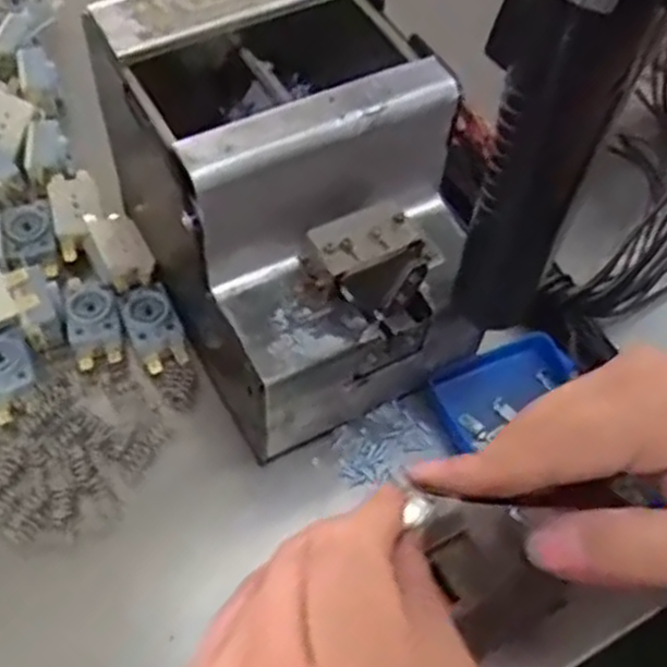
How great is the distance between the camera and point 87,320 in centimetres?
41.4

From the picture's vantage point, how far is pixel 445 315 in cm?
35.6

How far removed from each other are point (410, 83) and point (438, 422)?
167 mm

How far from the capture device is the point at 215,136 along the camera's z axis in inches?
12.34

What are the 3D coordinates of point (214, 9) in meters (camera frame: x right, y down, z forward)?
(-0.053, -0.145, 0.358)

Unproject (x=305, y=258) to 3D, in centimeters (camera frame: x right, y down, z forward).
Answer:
(-1.2, -3.2, 34.7)

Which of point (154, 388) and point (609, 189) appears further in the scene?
point (609, 189)

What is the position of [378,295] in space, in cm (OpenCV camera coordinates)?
(2.0, -1.6, 35.4)

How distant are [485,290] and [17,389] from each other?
231mm

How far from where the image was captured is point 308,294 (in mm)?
351

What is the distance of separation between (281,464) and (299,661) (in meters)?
0.202

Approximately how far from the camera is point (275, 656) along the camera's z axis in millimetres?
201

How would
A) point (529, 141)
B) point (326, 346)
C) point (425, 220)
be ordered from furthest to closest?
1. point (425, 220)
2. point (326, 346)
3. point (529, 141)

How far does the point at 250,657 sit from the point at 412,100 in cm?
22.5

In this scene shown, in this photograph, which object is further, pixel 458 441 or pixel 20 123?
pixel 20 123

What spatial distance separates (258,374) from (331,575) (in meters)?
0.136

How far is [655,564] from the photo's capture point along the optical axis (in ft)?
0.786

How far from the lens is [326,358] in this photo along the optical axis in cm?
33.7

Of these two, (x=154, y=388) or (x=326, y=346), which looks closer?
(x=326, y=346)

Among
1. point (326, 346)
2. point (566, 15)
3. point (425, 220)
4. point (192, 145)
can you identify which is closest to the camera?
point (566, 15)

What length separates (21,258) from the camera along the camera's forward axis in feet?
1.418

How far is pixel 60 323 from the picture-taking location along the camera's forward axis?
411 millimetres

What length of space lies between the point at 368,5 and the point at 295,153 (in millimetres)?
96
